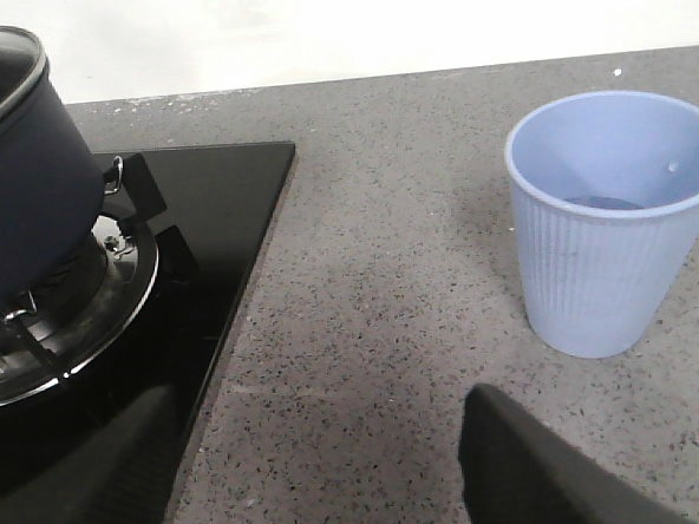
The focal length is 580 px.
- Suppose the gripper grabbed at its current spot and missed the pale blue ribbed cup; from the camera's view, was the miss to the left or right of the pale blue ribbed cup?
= left
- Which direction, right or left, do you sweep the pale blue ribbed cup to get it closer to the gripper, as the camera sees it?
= left
